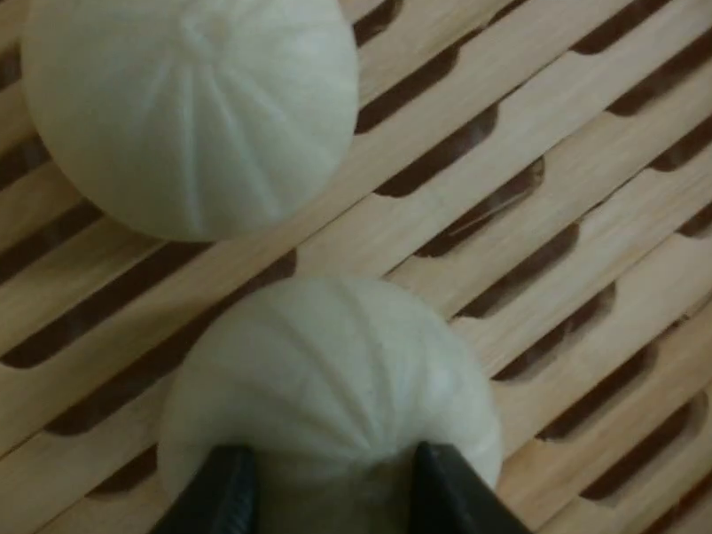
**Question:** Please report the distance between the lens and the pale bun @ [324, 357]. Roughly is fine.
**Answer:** 4 in

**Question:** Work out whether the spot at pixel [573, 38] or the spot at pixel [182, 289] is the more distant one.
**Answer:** the spot at pixel [573, 38]

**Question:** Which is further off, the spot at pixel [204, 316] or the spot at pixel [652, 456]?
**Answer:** the spot at pixel [652, 456]

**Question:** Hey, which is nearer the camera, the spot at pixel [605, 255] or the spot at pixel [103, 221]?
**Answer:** the spot at pixel [103, 221]

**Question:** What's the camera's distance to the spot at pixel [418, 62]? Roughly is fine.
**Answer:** 6 in

